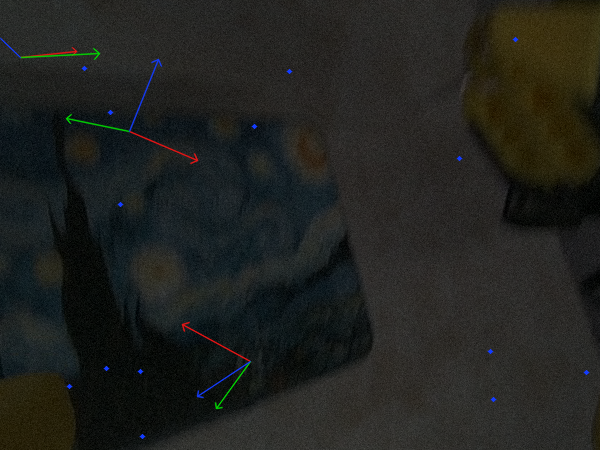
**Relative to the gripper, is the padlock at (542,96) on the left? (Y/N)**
N

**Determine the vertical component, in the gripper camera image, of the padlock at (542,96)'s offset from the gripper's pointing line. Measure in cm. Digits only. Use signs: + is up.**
2.3

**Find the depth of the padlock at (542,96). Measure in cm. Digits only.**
18.1

